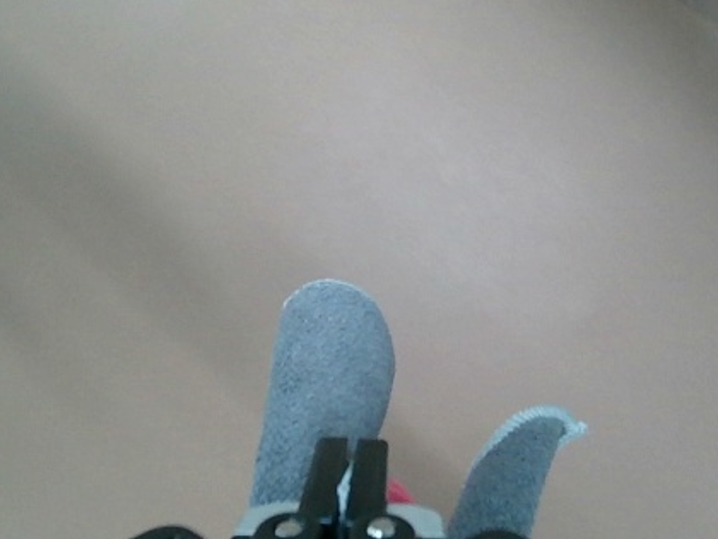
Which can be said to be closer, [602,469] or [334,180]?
[602,469]

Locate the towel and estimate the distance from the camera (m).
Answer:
(329,370), 0.154 m

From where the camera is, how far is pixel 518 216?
0.543 meters

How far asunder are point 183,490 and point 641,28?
54.9 cm

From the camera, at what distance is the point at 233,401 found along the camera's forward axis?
567 mm

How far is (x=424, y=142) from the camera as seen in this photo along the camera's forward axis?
0.566 metres

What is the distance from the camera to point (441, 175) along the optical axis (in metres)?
0.559

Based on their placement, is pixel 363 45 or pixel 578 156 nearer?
pixel 578 156

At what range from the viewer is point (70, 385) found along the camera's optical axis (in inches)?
23.48

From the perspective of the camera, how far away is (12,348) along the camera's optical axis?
61.2cm

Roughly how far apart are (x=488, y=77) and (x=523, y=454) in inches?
18.29

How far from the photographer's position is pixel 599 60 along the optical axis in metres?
0.546

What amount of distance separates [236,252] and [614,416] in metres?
0.340

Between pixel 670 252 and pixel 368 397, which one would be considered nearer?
pixel 368 397

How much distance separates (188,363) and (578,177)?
1.198 feet

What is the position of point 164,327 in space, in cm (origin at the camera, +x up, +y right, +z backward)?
(-5.0, -16.7, -58.7)

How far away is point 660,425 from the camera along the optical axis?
0.499 metres

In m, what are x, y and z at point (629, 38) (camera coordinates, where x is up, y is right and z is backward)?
(0.198, 0.232, -0.544)
